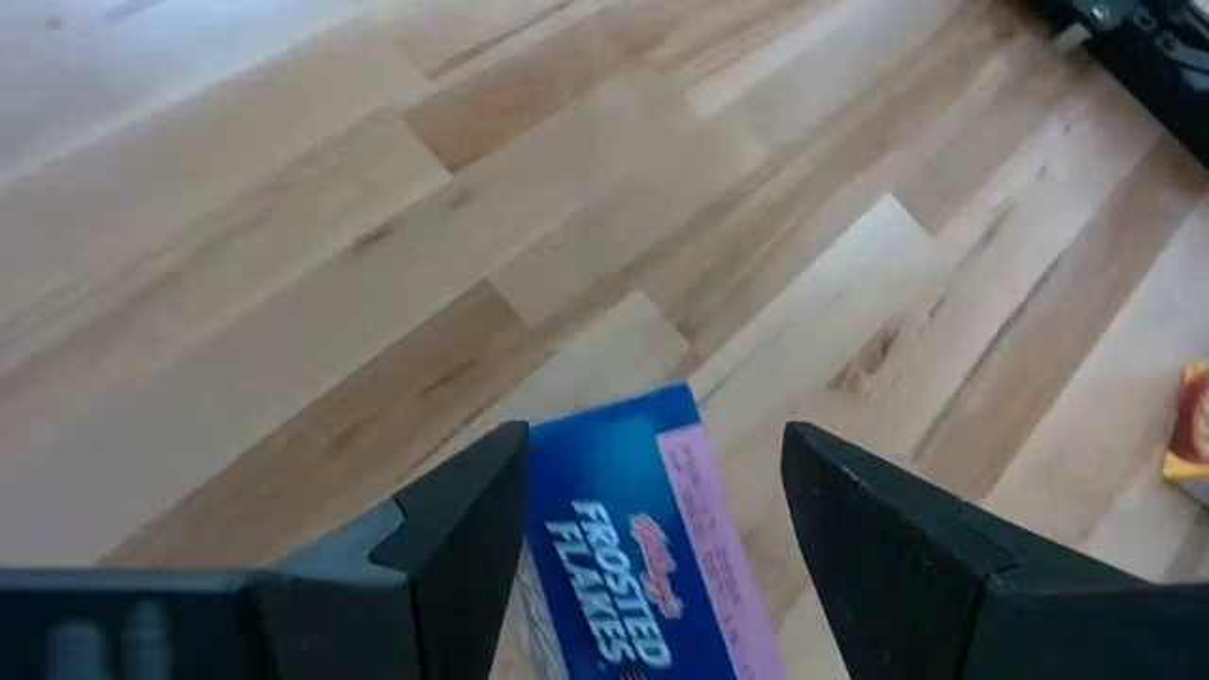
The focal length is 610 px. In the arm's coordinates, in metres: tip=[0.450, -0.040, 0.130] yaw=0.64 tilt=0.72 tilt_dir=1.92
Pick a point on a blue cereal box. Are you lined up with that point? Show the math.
Blue cereal box: at (645, 603)
Going straight down, the gripper lands at: (643, 462)
Offset right in the picture ~ -0.001 m
Offset up in the picture ~ -0.026 m
Picture right, in the arm's axes = (cos(yaw), sin(yaw)) = (cos(0.64), sin(0.64)) = (0.802, 0.597)
Picture up, in the arm's axes = (-sin(yaw), cos(yaw)) = (-0.597, 0.802)
Move = offset right * picture right + offset up * picture up = -0.001 * (0.802, 0.597) + (-0.026) * (-0.597, 0.802) = (0.015, -0.021) m
Goal = tip + move = (0.450, -0.040) + (0.015, -0.021) = (0.465, -0.061) m
Distance to move = sqrt(0.015**2 + (-0.021)**2) = 0.026 m
Lined up (within 0.02 m)? 0.026 >= 0.02, so no
